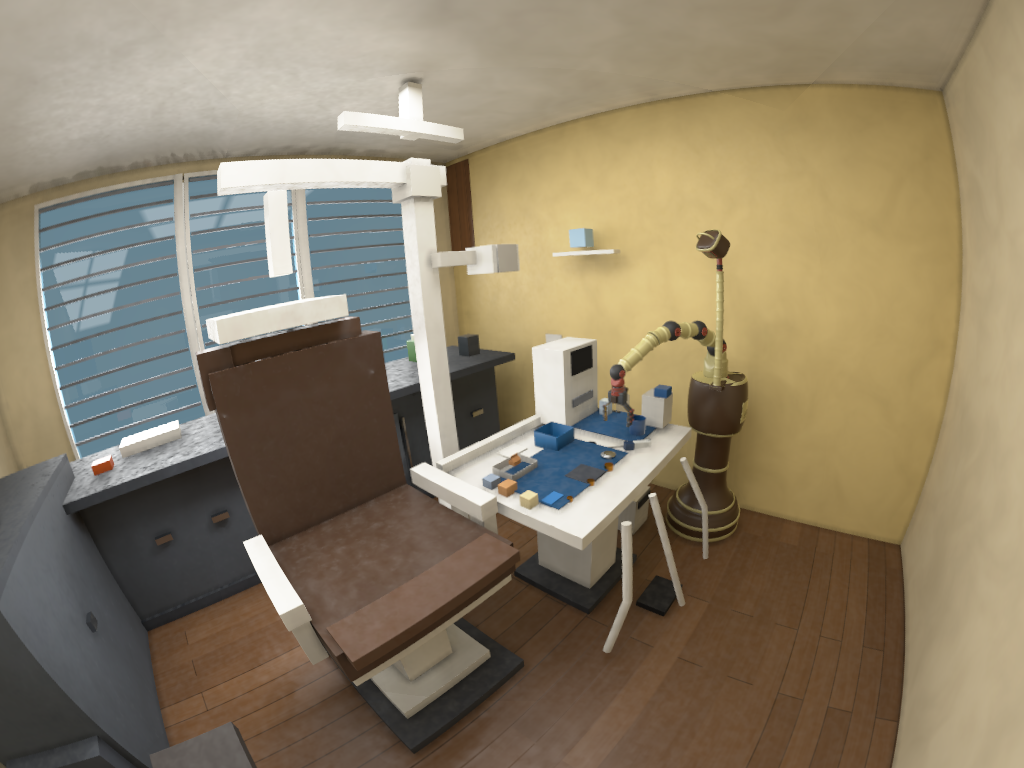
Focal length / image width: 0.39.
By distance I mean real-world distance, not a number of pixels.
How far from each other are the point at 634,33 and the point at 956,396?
8.734ft

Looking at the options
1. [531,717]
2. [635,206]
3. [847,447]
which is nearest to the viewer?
[531,717]

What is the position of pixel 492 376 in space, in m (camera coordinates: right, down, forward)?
(-0.174, -0.067, 3.591)

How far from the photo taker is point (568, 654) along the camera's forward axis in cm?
168.2

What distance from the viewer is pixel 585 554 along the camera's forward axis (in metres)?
2.02

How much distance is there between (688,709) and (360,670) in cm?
139.0

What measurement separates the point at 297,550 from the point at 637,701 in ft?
5.33

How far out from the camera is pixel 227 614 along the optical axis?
71.48 inches

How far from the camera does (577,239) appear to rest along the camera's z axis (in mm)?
2852

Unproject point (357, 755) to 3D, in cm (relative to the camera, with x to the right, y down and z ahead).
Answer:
(-66.0, 158.7, 111.0)

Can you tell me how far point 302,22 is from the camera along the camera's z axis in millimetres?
1037

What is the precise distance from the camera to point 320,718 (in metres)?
1.27

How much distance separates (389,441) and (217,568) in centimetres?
162.4

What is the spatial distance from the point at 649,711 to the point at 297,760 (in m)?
1.57

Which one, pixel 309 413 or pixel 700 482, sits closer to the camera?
pixel 309 413

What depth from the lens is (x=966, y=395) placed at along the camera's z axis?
116.0 cm

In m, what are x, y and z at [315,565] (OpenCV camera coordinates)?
(-0.761, 0.703, 1.327)

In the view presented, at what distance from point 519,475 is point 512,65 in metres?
2.22

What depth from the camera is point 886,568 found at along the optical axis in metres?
1.62

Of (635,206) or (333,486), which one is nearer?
(333,486)

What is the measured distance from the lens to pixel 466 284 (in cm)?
408.0

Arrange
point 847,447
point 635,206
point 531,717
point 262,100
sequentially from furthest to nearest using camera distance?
point 635,206 → point 847,447 → point 262,100 → point 531,717
